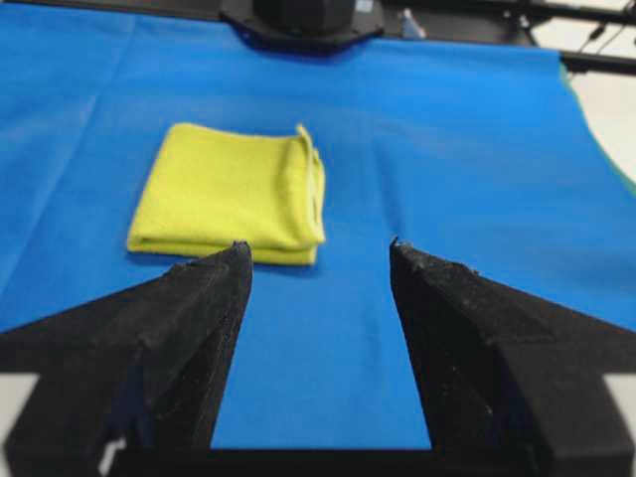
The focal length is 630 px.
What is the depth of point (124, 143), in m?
0.58
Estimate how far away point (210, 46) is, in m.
0.74
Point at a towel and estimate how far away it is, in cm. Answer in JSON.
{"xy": [234, 192], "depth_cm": 51.9}
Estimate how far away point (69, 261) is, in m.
0.46
